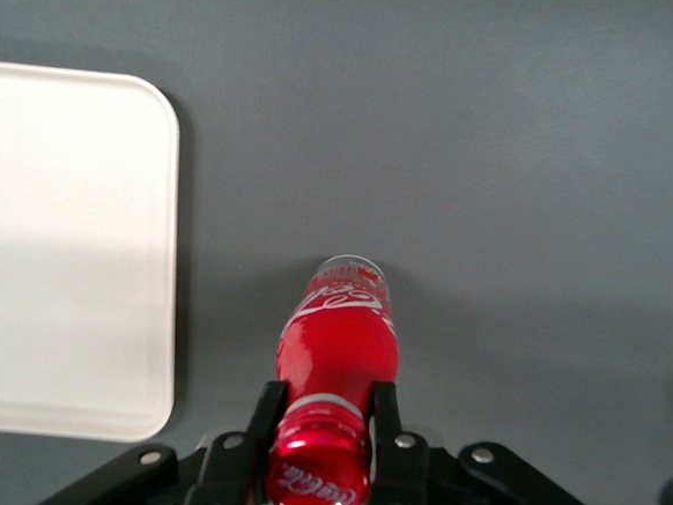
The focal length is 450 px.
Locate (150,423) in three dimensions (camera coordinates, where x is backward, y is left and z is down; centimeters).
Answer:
(-33.2, 13.7, 12.7)

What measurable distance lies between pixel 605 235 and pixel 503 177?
0.08 metres

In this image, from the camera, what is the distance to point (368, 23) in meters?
0.29

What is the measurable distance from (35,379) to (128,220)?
141mm

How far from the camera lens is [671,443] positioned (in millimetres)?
321

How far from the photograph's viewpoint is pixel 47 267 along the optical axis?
0.32 meters

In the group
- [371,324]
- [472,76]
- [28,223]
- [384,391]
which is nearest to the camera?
[384,391]

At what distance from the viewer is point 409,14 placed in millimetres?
285

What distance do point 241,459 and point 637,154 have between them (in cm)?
31.5

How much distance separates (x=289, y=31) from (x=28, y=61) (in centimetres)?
17.4

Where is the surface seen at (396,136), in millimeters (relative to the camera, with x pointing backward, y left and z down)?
(-297, -40, -77)

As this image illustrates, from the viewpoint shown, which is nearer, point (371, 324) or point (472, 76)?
point (371, 324)

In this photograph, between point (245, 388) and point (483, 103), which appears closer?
point (483, 103)

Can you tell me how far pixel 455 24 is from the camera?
0.28m

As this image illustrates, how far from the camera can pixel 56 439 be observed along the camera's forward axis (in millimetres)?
340

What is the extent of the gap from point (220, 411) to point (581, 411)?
26.7 cm

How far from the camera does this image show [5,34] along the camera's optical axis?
0.30 m

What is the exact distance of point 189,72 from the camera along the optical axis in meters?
0.30

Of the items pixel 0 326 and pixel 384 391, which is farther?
pixel 0 326

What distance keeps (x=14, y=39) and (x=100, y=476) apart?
317mm

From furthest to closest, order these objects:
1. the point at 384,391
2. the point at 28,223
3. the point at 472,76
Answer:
the point at 28,223 → the point at 472,76 → the point at 384,391

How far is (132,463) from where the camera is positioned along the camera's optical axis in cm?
10.1

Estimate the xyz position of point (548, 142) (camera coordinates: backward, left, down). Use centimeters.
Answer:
(-29.3, -14.2, -7.4)
